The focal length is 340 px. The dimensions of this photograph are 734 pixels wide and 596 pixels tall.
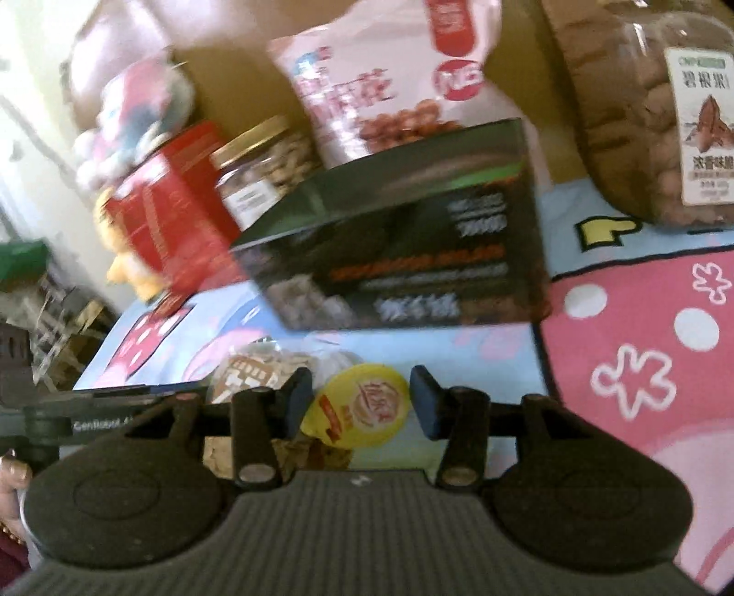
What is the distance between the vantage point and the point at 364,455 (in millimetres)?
148

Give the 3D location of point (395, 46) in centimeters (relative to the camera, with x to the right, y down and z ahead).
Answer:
(3.3, -21.3, 23.7)

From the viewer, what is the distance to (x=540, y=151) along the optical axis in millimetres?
249

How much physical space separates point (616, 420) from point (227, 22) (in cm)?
49.9

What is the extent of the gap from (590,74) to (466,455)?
0.339 m

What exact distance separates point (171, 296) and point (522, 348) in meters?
0.496

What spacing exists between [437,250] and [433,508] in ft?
0.432

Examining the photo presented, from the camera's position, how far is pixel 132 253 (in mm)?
485

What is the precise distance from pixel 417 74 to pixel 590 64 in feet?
0.556

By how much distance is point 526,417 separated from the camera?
74 millimetres

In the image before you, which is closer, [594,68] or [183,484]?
[183,484]

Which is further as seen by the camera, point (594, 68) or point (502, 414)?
point (594, 68)

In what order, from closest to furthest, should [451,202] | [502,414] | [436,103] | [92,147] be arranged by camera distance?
[502,414] < [451,202] < [436,103] < [92,147]

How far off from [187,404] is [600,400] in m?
0.156

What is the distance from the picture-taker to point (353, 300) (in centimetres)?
21.2

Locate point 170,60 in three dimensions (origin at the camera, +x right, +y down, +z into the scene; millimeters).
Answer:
(-257, -321, 337)

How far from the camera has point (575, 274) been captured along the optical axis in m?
0.177

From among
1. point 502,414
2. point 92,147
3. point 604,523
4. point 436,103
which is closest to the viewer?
point 604,523

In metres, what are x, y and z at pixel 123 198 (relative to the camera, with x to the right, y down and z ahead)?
(-0.311, -0.127, 0.366)

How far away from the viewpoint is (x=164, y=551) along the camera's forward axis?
0.034 meters

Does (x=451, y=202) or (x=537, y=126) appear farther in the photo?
(x=537, y=126)

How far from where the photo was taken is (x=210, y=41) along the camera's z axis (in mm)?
315

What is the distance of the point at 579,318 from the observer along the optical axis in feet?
0.504
